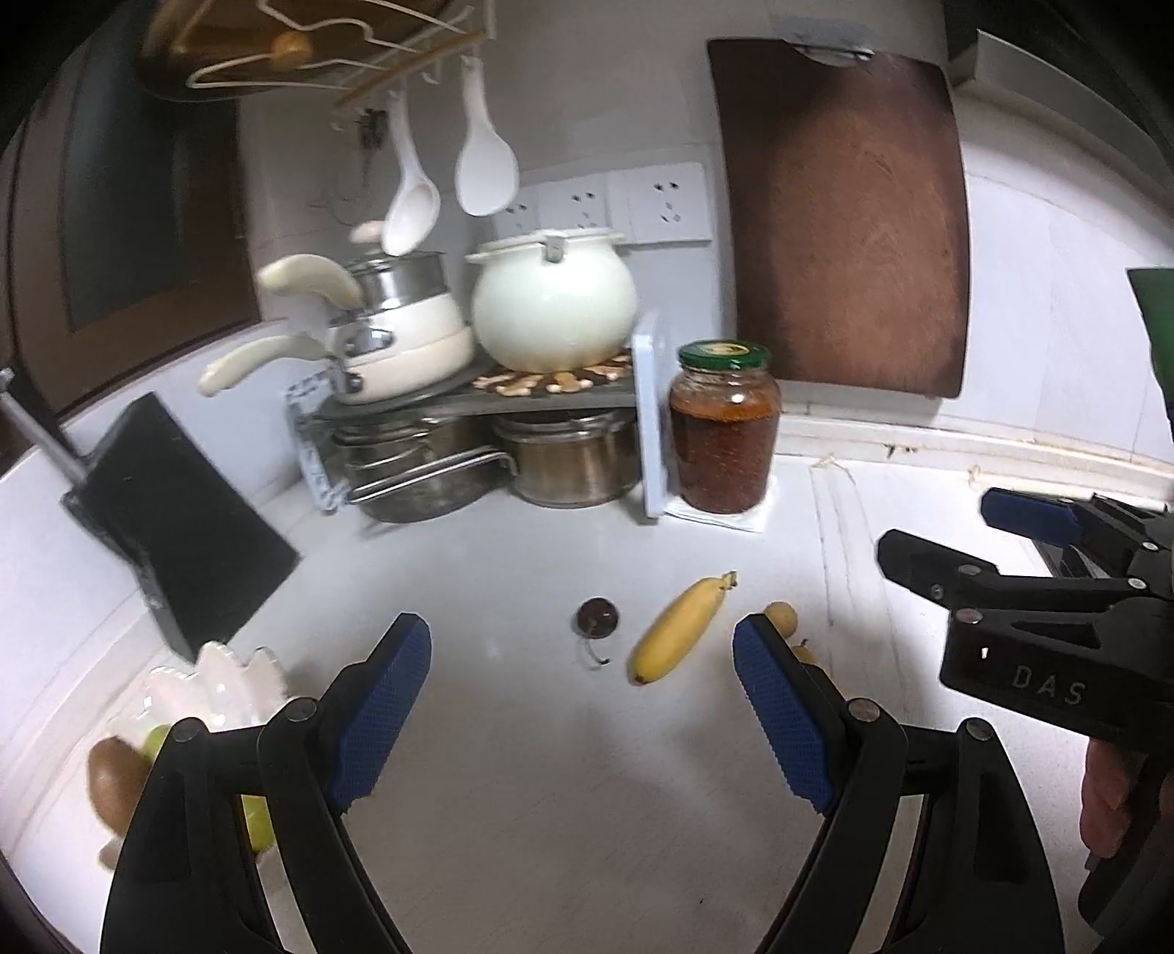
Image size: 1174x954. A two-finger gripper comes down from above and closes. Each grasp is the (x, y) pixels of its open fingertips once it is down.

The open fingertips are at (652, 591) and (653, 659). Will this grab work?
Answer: No

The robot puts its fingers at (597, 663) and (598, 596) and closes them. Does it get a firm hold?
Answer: Yes

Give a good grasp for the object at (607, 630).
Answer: [[563, 630], [635, 623]]

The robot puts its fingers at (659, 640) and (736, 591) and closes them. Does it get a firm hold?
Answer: No

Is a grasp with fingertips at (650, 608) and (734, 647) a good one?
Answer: Yes

